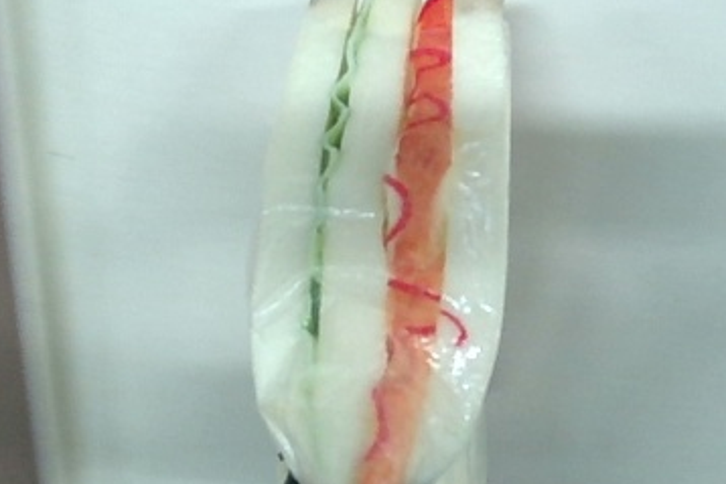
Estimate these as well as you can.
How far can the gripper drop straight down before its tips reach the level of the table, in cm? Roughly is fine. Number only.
8
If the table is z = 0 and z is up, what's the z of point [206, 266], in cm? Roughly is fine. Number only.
0
